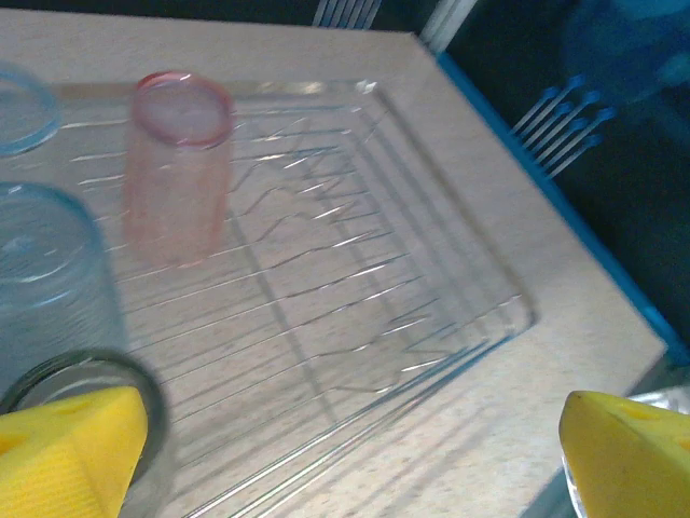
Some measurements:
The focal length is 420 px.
Nearer to camera: the pale blue cup @ (x=43, y=270), or the pink cup @ (x=178, y=162)?

pale blue cup

Width of the pink cup @ (x=178, y=162) please. [centimeters] Just the number.

6.8

